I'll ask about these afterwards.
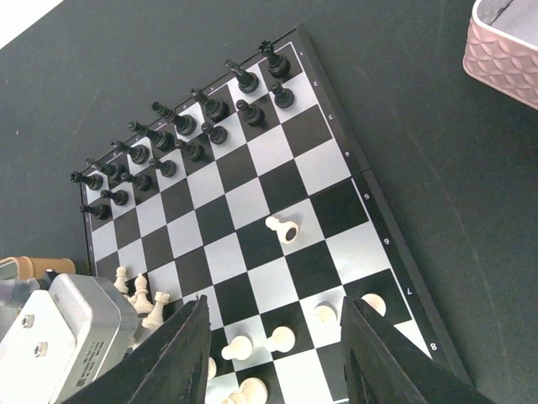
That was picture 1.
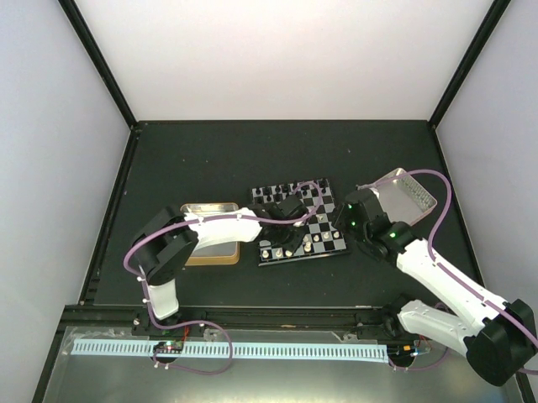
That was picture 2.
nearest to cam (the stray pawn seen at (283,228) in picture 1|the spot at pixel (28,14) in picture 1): the stray pawn seen at (283,228) in picture 1
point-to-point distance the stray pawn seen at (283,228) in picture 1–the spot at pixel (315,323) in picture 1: 65 millimeters
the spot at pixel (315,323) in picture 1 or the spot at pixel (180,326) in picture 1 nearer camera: the spot at pixel (180,326) in picture 1
